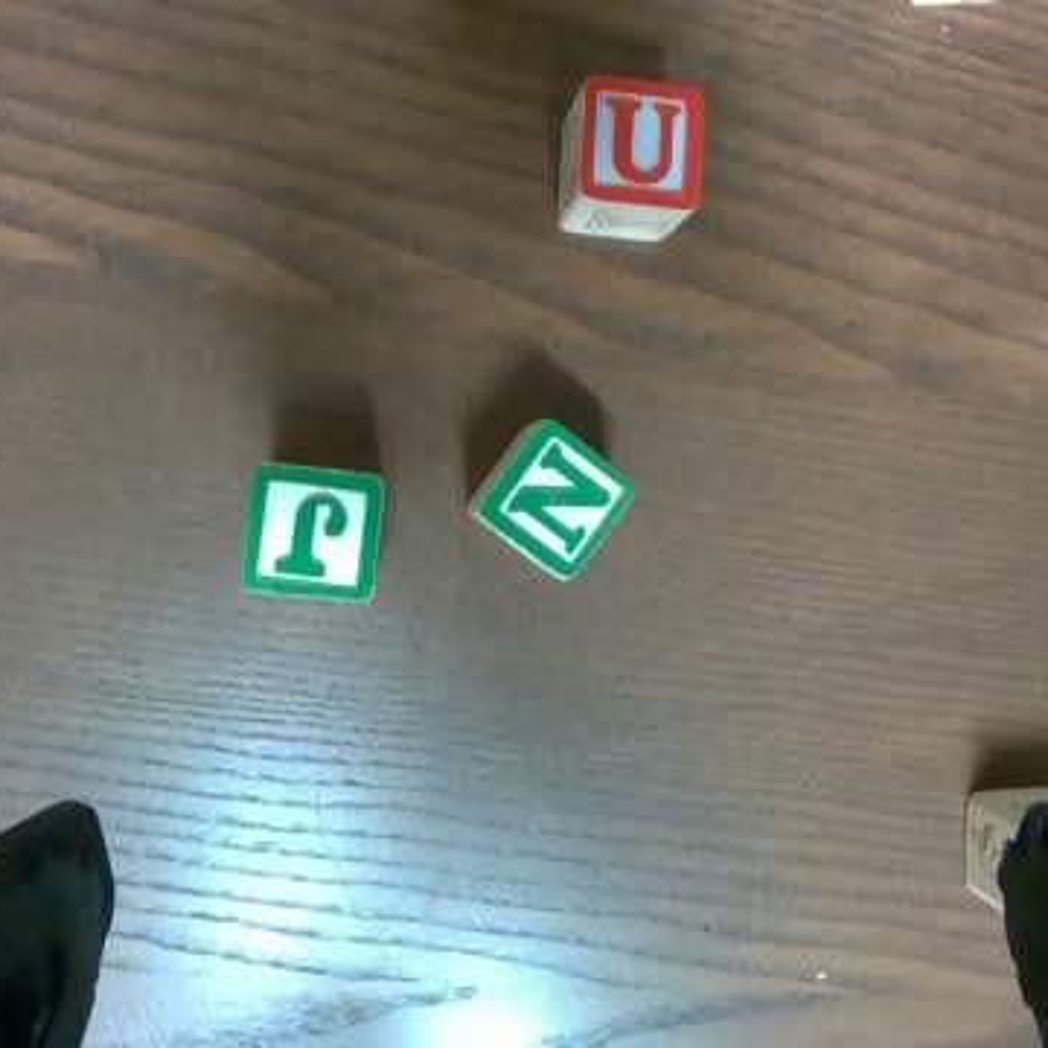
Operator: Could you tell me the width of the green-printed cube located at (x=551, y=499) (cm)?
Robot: 3.0
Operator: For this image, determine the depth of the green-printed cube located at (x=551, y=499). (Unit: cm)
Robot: 22.9
